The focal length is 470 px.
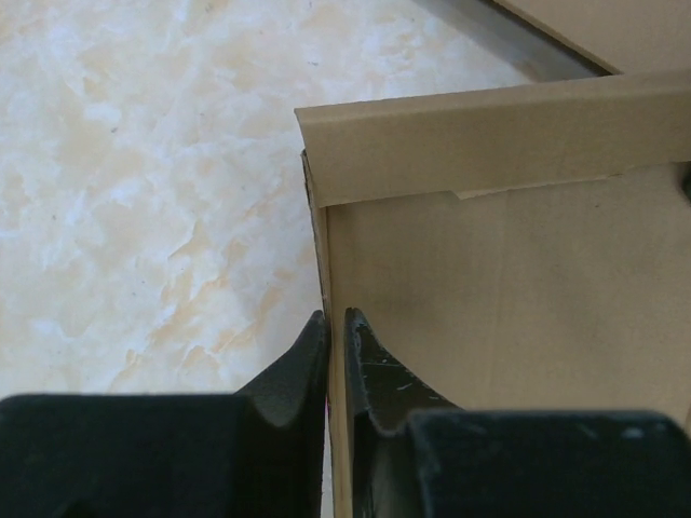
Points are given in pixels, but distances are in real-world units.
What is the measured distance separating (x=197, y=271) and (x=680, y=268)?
0.220 m

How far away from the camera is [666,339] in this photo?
0.163 m

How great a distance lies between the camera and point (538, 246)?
0.152 meters

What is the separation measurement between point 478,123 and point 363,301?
0.239ft

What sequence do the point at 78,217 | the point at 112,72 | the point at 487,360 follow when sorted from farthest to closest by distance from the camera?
1. the point at 112,72
2. the point at 78,217
3. the point at 487,360

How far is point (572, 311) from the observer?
6.31 inches

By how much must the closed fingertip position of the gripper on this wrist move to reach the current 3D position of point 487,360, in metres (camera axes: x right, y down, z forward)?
(0.053, 0.017, 0.019)

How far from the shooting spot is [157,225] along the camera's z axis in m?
0.267

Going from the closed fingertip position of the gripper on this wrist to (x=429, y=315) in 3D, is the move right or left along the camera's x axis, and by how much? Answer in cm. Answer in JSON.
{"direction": "right", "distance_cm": 3.1}

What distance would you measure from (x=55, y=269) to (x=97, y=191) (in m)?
0.051

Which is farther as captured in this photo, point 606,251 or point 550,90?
point 606,251

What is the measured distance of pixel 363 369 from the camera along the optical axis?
0.312 ft

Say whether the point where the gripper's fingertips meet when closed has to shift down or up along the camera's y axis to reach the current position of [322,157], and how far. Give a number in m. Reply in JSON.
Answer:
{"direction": "up", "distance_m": 0.044}

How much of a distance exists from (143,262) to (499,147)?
21.3cm

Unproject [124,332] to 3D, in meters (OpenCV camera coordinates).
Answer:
(-0.122, 0.041, 0.254)

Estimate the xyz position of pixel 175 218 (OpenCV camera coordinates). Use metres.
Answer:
(-0.098, -0.023, 0.267)

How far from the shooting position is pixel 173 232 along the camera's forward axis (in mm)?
265

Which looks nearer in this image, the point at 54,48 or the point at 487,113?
the point at 487,113

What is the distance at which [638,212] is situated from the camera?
0.481ft

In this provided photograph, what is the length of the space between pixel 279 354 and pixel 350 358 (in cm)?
15.0

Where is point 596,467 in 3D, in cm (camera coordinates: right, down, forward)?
(1.7, 1.4, 3.1)

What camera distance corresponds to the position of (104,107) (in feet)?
0.949

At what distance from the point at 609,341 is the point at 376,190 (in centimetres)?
10.4

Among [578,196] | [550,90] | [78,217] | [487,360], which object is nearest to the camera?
[550,90]

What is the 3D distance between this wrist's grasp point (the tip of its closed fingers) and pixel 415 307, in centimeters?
2.9

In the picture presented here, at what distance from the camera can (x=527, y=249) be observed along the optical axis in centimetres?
15.2
